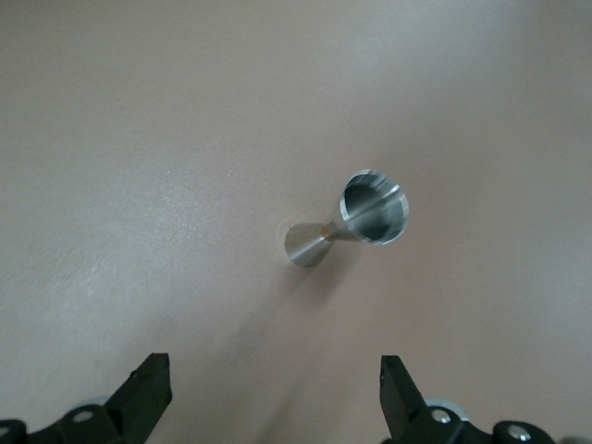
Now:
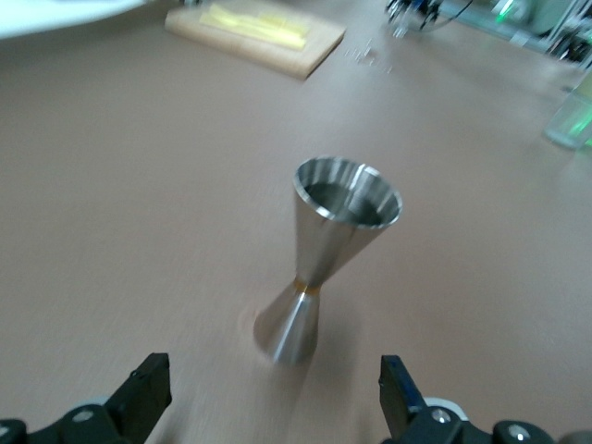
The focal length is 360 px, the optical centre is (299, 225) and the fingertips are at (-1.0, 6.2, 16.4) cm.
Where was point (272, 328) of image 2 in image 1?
[297, 242]
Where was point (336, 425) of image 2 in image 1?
[312, 312]
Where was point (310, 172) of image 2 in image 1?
[356, 178]
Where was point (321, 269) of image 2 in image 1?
[338, 237]
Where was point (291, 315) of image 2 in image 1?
[312, 243]
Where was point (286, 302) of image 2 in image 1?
[311, 233]
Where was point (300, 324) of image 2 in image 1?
[315, 249]
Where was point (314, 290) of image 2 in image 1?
[331, 239]
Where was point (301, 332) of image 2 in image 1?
[314, 253]
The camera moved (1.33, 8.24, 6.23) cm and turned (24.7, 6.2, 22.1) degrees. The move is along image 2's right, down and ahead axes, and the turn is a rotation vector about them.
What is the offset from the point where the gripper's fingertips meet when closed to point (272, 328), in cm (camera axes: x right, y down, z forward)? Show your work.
Match in image 1: (297, 242)
Lens distortion: small
Without the rotation = (297, 242) rotated by (-24.7, -6.2, -22.1) degrees = (296, 416)
Shift in y = 416 - 328 = 88 px
Pixels from centre = 416 - 225 = 191 px
Depth = (focal length * move down - pixels from centre * move ahead) / shift = (360 * 8.24 - 191 * 6.23) / 88 = (2966.4 - 1189.93) / 88 = 1776.47 / 88 = 20.2 cm
Right of the camera = (x - centre x) * depth / focal length = (272 - 299) * 20.2 / 360 = -1.5 cm
Down from the camera = (y - centre y) * depth / focal length = (328 - 225) * 20.2 / 360 = 5.8 cm
Offset = (right, down, depth) - fingertips = (-1.5, 5.8, 20.2) - (-1.0, 6.2, 16.4) = (-0.5, -0.4, 3.8) cm
If I closed now, would that point be between the fingertips? no
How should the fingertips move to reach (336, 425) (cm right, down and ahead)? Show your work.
Match in image 1: (312, 312)
Lens distortion: small
Without the rotation = (312, 312) rotated by (-24.7, -6.2, -22.1) degrees = (345, 497)
Shift in y = 497 - 425 = 72 px
Pixels from centre = 497 - 225 = 272 px
Depth = (focal length * move down - pixels from centre * move ahead) / shift = (360 * 8.24 - 272 * 6.23) / 72 = (2966.4 - 1694.56) / 72 = 1271.84 / 72 = 17.7 cm
Right of the camera = (x - centre x) * depth / focal length = (336 - 299) * 17.7 / 360 = 1.8 cm
Down from the camera = (y - centre y) * depth / focal length = (425 - 225) * 17.7 / 360 = 9.8 cm
Offset = (right, down, depth) - fingertips = (1.8, 9.8, 17.7) - (-1.0, 6.2, 16.4) = (2.8, 3.6, 1.3) cm
If I closed now, would that point be between the fingertips? no
